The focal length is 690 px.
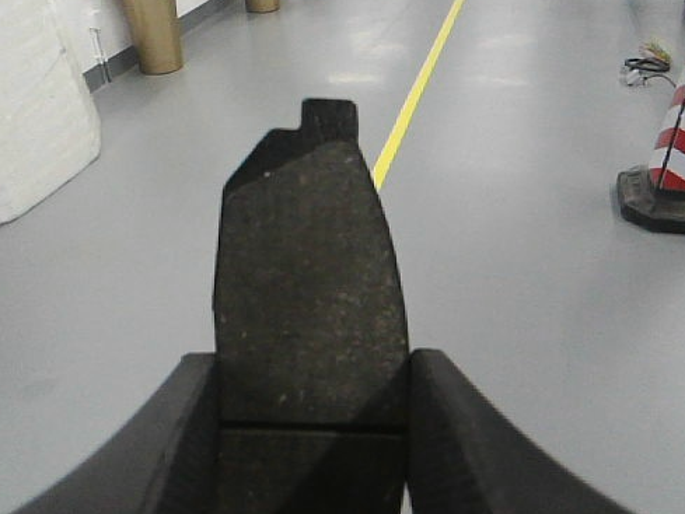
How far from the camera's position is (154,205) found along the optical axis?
8.041 ft

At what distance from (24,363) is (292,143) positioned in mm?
1835

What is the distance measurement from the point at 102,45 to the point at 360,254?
3.835 meters

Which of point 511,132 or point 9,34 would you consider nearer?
point 9,34

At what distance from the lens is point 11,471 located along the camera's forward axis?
1469 millimetres

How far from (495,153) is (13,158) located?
174.7cm

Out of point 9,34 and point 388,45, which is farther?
point 388,45

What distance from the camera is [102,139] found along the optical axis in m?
3.022

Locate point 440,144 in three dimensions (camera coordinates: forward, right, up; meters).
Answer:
(2.740, 0.386, 0.444)

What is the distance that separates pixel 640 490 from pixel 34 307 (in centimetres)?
159.1

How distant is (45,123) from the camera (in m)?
2.512

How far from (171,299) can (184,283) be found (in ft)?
0.259

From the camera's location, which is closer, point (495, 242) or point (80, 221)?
point (495, 242)

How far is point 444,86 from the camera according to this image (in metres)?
3.295

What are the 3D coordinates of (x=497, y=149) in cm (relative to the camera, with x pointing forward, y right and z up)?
(268.7, 59.7, 41.7)

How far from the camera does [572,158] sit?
2.573m

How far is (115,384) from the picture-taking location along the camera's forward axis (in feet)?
5.486

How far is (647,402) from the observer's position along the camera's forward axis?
5.140ft

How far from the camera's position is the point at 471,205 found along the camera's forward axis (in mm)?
2327

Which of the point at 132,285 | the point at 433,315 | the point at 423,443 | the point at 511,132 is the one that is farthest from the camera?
the point at 511,132

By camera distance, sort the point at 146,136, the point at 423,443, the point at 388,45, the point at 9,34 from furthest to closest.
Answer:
the point at 388,45
the point at 146,136
the point at 9,34
the point at 423,443

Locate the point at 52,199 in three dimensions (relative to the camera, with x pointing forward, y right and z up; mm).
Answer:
(2548, -1083, 215)

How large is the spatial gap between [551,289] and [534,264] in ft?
0.410
